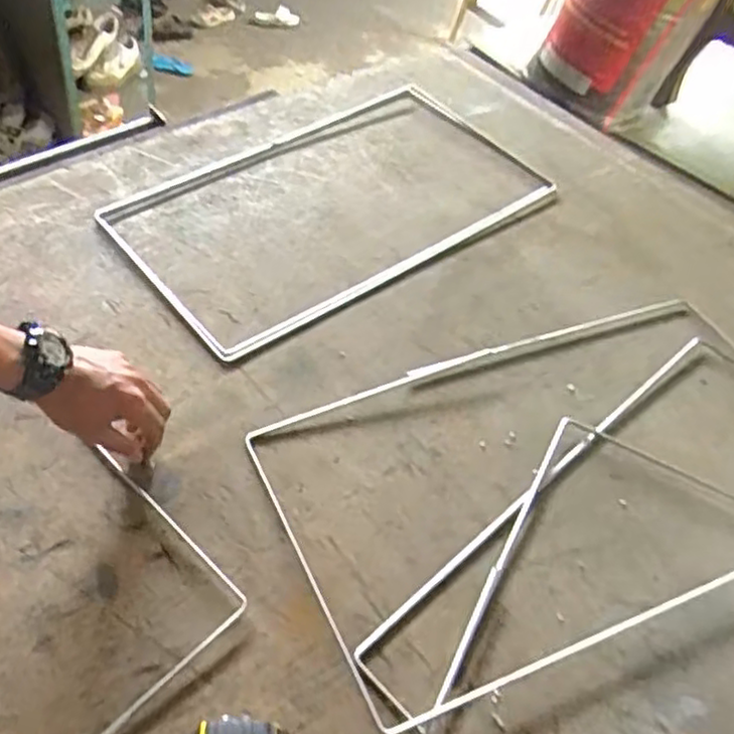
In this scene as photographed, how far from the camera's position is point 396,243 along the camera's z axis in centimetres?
92.1

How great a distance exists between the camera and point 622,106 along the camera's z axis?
1.991 m

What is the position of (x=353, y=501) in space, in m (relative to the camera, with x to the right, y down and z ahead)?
(-0.015, 0.127, 0.667)

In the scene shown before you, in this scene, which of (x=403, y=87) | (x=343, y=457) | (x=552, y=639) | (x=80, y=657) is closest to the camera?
(x=80, y=657)

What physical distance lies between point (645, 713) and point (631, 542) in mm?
152

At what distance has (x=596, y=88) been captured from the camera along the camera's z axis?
6.417 ft

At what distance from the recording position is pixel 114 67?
2227 millimetres

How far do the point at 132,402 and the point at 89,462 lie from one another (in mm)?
98

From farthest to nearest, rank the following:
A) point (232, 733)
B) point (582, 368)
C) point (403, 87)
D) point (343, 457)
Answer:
point (403, 87), point (582, 368), point (343, 457), point (232, 733)

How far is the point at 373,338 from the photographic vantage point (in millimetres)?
806

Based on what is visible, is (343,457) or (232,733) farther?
(343,457)

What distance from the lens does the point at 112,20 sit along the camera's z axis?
7.610ft

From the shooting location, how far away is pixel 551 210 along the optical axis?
102.5cm

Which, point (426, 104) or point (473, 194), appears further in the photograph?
point (426, 104)

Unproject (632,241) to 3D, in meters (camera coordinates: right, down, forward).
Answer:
(0.362, -0.173, 1.054)

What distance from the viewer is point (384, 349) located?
2.619ft

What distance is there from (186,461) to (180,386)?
0.308 feet

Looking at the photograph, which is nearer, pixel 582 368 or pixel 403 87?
pixel 582 368

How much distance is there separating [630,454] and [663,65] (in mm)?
1508

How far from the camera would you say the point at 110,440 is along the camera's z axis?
62.5cm

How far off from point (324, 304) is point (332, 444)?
19.5cm

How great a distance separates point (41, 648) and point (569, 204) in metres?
0.866

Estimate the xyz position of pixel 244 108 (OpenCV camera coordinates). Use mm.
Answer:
(-186, -384, 1053)
